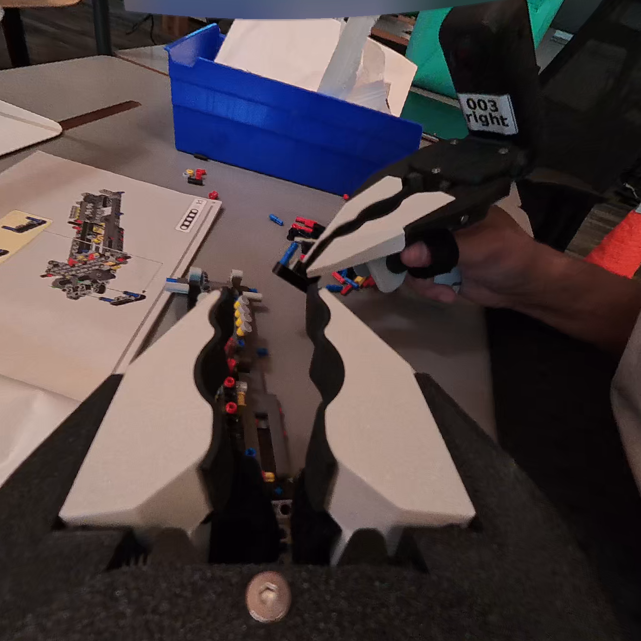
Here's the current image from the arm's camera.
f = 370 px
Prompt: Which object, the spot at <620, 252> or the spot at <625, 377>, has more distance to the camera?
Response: the spot at <620, 252>

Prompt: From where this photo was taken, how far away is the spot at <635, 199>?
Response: 3709mm

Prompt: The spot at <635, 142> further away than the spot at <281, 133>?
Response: yes

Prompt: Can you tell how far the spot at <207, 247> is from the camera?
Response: 332mm

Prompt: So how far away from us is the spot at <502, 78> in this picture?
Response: 238mm

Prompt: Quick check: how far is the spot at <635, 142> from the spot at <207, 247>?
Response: 1127mm

